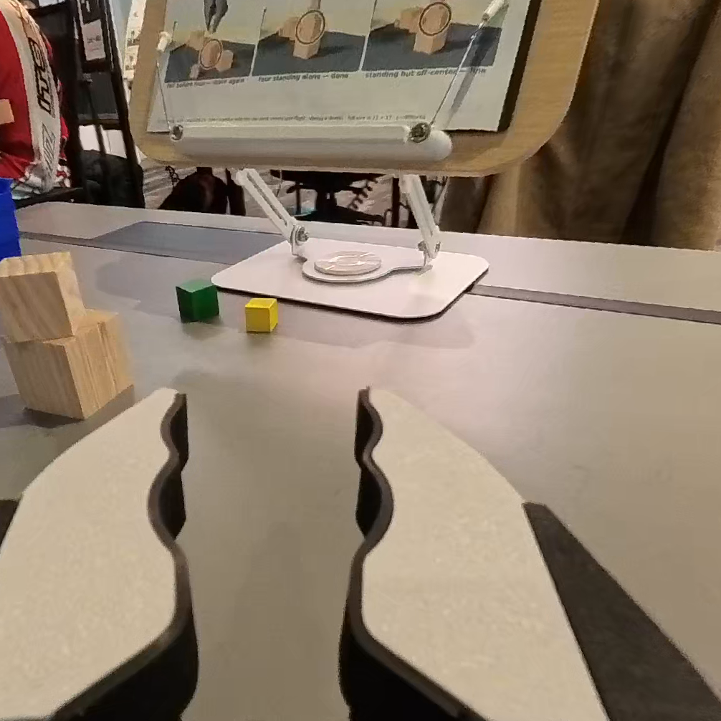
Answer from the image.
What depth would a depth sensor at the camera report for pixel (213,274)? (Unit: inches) 22.8
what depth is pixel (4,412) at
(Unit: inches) 13.3
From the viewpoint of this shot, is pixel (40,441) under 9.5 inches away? No
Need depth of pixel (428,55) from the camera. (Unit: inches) 16.0
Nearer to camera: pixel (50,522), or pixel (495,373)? pixel (50,522)
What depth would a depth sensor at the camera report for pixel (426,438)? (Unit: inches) 4.3
